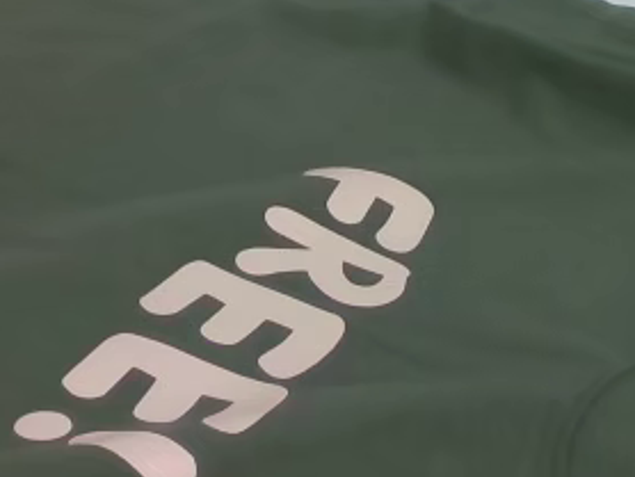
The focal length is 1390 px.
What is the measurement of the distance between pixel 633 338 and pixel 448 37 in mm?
193

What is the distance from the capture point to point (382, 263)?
433 mm

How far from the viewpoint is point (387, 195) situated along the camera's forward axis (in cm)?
46.8

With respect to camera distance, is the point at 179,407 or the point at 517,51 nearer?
the point at 179,407

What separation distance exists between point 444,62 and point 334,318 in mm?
185

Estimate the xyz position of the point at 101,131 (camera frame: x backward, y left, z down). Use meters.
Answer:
(-0.474, 0.072, -0.036)

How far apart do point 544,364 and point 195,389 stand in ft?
0.337

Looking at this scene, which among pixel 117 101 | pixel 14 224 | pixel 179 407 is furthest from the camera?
pixel 117 101

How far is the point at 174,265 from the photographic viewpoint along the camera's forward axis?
1.357 ft

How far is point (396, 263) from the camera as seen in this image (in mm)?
434

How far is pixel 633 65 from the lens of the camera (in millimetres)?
568

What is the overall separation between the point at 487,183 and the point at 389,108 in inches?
2.25

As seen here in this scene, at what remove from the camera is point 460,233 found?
1.493ft

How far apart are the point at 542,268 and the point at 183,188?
0.118 meters

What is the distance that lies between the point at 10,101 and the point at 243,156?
0.267ft

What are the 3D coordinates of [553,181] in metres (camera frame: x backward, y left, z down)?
(-0.493, -0.085, -0.020)

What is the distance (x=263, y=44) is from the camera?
553 mm

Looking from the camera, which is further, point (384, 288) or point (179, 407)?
point (384, 288)

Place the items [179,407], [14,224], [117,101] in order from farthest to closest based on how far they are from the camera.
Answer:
[117,101] > [14,224] > [179,407]

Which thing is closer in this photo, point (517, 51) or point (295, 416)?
point (295, 416)

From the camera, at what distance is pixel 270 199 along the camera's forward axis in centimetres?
45.3

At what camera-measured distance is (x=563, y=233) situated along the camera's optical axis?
0.465 meters

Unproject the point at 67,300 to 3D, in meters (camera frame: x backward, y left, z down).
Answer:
(-0.391, 0.069, 0.017)
